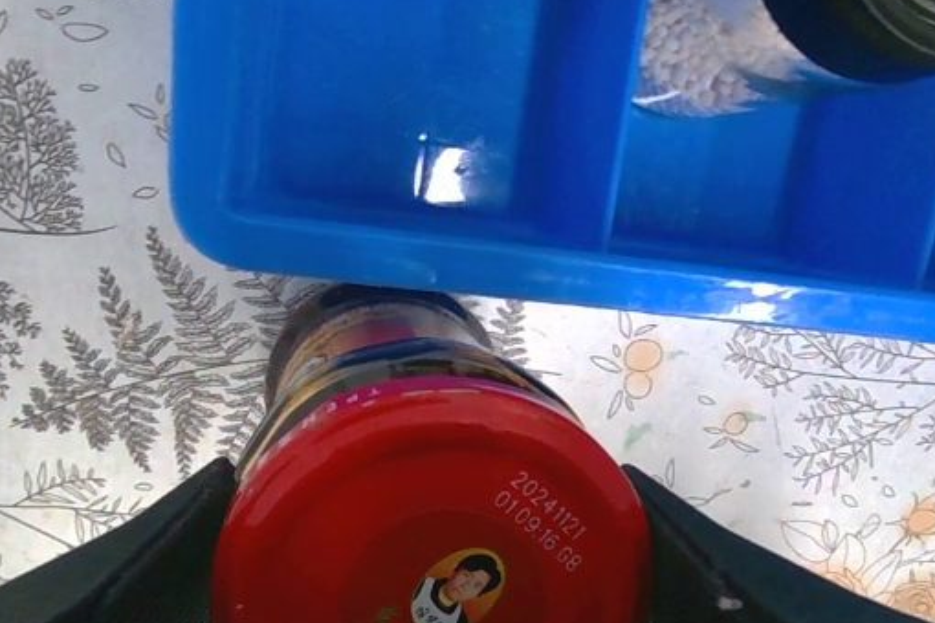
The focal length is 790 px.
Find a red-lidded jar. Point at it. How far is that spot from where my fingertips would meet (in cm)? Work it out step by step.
Where the fingertips would meet: at (432, 480), depth ≈ 14.9 cm
Red-lidded jar: at (431, 563), depth ≈ 11.1 cm
Ahead = object depth - fingertip depth = 11.1 - 14.9 = -3.8 cm
Right of the fingertips ≈ 0.0 cm
Down from the fingertips ≈ 0.7 cm
Total distance = √(ahead² + right² + down²) = √((-3.8)² + 0.0² + 0.7²) = 3.9 cm
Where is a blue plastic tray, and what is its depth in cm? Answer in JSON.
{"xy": [415, 147], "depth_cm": 22.4}
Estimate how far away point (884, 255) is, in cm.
20.2
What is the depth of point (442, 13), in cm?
21.6
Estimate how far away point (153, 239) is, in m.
0.22
